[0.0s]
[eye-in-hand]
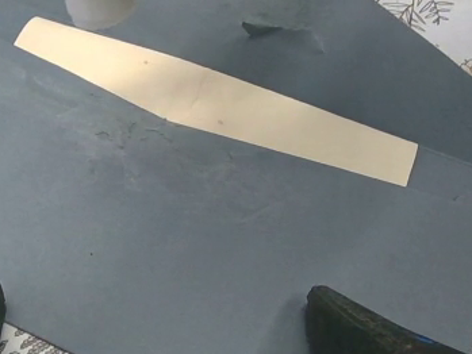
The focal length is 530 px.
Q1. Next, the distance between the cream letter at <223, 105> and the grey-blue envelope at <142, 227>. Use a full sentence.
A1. The vector from the cream letter at <223, 105> to the grey-blue envelope at <142, 227> has a length of 5.4 cm.

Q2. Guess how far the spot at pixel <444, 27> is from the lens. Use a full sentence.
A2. From the lens, the spot at pixel <444, 27> is about 22.4 cm away.

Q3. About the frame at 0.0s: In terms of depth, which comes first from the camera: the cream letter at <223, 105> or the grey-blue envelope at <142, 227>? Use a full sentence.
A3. Of the two, the cream letter at <223, 105> and the grey-blue envelope at <142, 227>, the one nearest the camera is the grey-blue envelope.

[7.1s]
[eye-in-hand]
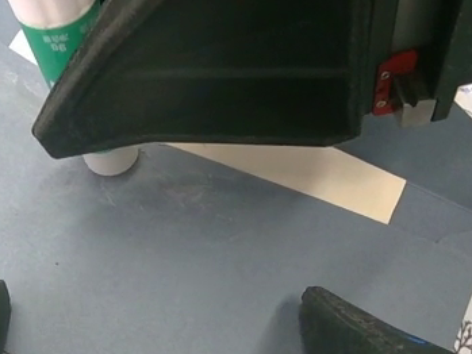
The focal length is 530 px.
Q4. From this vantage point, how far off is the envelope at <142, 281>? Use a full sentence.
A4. The estimated depth of the envelope at <142, 281> from the camera is 15.1 cm.

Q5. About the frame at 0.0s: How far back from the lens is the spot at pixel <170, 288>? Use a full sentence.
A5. Measured from the camera, the spot at pixel <170, 288> is 15.1 cm away.

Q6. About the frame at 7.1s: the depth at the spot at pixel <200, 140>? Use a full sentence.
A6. The spot at pixel <200, 140> sits 13.6 cm from the camera.

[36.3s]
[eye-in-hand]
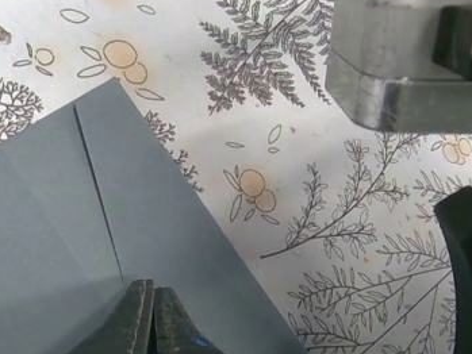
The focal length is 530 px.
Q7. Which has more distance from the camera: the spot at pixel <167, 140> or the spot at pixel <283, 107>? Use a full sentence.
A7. Of the spot at pixel <283, 107> and the spot at pixel <167, 140>, the one sitting further away is the spot at pixel <283, 107>.

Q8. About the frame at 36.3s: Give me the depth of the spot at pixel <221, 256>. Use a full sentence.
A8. The distance from the camera to the spot at pixel <221, 256> is 16.8 cm.

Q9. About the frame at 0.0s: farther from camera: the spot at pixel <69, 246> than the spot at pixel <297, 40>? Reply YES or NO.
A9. NO

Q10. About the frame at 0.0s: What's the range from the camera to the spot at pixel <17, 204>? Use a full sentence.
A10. Looking through the camera, the spot at pixel <17, 204> is about 15.8 cm away.

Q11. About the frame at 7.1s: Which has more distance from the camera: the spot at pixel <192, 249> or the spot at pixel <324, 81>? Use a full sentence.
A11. Between the spot at pixel <324, 81> and the spot at pixel <192, 249>, the one lying at greater depth is the spot at pixel <192, 249>.

